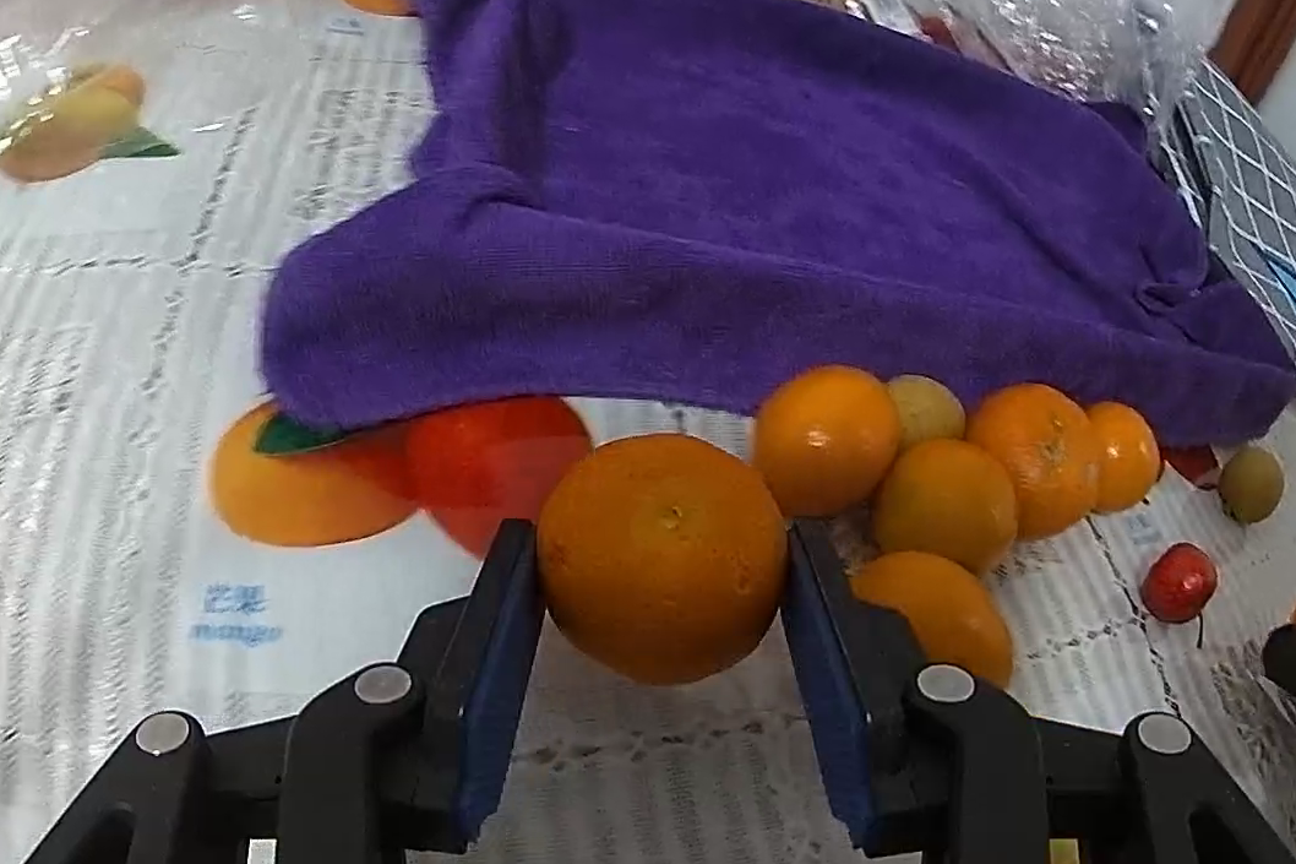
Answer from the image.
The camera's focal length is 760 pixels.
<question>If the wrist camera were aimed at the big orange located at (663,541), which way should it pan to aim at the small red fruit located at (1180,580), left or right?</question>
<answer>right</answer>
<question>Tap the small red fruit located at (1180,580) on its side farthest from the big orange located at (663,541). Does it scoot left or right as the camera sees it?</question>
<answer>left</answer>
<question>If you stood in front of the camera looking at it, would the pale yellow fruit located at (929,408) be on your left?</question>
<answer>yes</answer>
